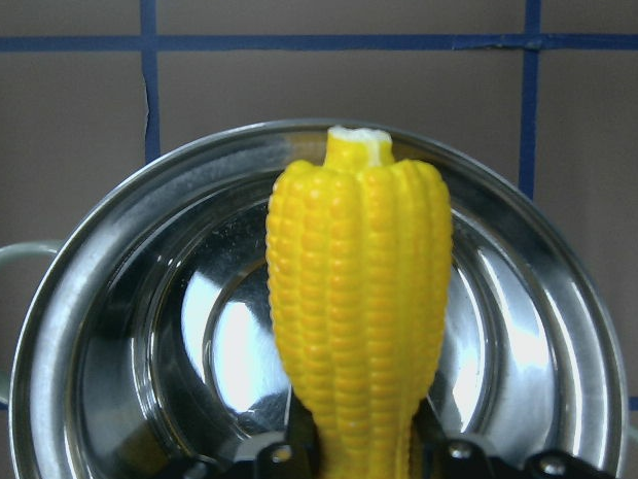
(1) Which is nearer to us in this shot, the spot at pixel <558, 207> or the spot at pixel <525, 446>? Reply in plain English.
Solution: Of the two, the spot at pixel <558, 207> and the spot at pixel <525, 446>, the one nearest the camera is the spot at pixel <525, 446>.
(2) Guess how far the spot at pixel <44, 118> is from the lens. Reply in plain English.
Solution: In this image, the depth of the spot at pixel <44, 118> is roughly 30 cm.
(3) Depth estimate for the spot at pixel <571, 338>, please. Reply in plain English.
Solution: From the viewpoint of this photo, the spot at pixel <571, 338> is 19 cm away.
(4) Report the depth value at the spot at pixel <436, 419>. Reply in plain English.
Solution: As far as I can tell, the spot at pixel <436, 419> is 13 cm from the camera.
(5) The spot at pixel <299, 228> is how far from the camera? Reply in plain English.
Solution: Seen from the camera, the spot at pixel <299, 228> lies at a depth of 13 cm.
